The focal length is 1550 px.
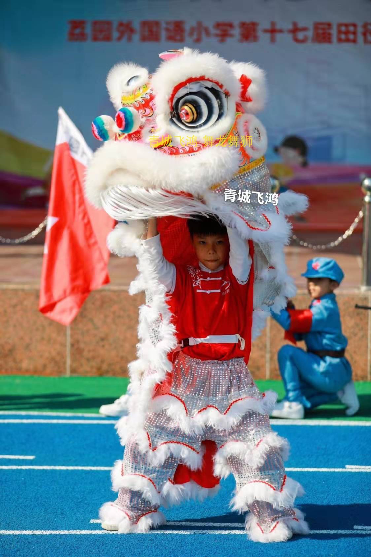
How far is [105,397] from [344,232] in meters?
10.5

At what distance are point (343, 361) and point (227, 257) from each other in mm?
4353

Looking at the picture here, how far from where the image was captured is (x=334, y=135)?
74.7ft

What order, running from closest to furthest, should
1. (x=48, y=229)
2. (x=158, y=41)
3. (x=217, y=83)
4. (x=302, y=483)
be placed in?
(x=217, y=83)
(x=302, y=483)
(x=48, y=229)
(x=158, y=41)

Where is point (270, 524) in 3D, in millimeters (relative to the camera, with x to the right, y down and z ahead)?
(413, 1189, 7497)

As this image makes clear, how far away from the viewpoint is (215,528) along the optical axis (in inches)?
310

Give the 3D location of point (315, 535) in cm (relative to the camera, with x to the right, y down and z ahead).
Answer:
(64, 127, 767)

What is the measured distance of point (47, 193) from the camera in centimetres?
2376

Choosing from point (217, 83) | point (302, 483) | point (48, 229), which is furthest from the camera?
point (48, 229)

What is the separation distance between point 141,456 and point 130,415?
0.30m

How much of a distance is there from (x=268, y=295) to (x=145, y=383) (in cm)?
85

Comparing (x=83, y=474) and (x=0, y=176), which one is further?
(x=0, y=176)

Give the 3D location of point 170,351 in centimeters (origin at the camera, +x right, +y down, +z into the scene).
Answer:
(-7, 36, 763)

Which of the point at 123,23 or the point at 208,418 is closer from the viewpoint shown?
the point at 208,418

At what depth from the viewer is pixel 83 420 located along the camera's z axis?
12.2 m

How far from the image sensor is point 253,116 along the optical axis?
7.60 meters

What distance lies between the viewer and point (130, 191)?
7219 millimetres

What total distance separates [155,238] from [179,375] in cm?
75

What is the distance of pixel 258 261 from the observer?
25.9ft

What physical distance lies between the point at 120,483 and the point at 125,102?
1.87 meters

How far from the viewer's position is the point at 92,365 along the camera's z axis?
49.0 ft

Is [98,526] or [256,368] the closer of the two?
[98,526]

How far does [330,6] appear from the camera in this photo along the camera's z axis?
2187 centimetres
